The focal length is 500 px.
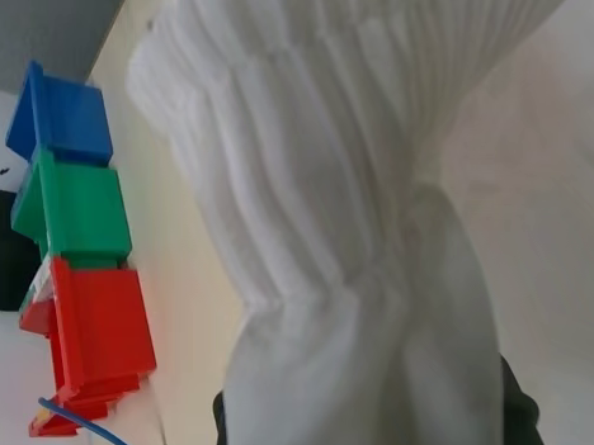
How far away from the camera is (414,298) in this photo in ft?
0.211

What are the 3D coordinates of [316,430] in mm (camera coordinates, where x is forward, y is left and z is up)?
(59, -2, -25)

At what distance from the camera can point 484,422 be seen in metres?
0.063

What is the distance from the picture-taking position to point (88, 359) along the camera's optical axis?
1.396 feet

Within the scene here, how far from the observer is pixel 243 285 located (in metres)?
0.063

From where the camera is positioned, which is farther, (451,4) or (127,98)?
(127,98)

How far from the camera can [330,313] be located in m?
0.061

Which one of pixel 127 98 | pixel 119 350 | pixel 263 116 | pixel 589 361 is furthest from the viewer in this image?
pixel 127 98

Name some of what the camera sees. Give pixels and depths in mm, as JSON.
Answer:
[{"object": "fabric", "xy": [357, 323], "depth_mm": 60}]

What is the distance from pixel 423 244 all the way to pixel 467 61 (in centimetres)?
2.5

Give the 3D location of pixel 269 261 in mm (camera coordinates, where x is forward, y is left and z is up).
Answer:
(61, 3, -5)

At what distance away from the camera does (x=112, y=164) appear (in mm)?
588

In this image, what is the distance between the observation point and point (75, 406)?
44.9cm

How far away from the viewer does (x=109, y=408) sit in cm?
54.7

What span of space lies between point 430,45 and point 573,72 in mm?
121

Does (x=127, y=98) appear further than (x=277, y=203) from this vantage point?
Yes
